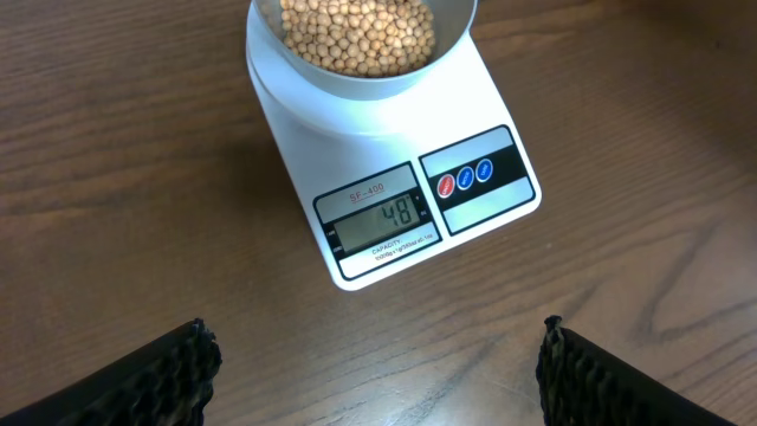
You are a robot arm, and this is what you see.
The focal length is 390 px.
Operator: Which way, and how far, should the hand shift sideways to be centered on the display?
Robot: right 0.6 cm
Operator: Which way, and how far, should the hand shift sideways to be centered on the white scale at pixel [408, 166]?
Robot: right 1.8 cm
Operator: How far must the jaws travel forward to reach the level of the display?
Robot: about 14.6 cm
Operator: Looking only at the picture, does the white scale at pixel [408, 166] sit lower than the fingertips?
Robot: no
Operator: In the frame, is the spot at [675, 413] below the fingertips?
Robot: yes
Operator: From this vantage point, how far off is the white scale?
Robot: about 24.7 cm
